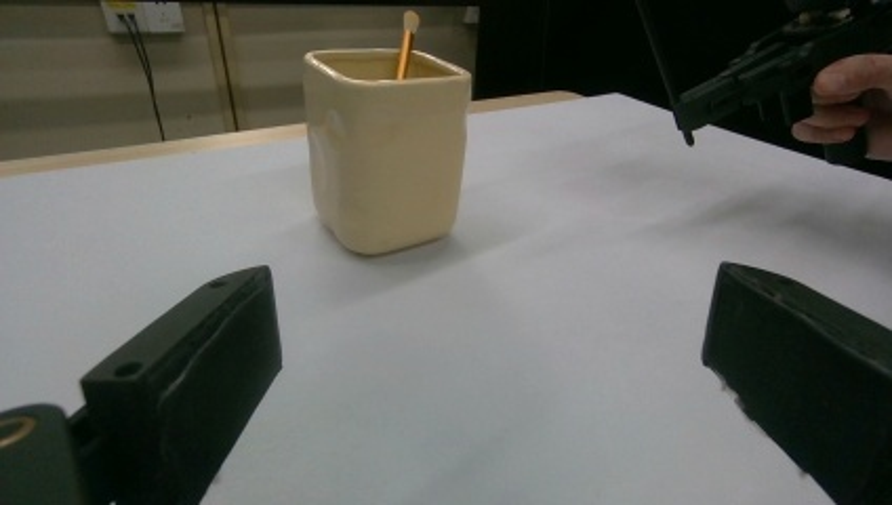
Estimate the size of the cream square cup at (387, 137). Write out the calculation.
Physical span ~ 13.4 cm
Opposite edges: (387, 51), (387, 251)
Apparent span = 251 - 51 = 200 px
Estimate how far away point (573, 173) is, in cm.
43.4
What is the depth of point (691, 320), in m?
0.268
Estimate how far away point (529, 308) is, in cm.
26.5
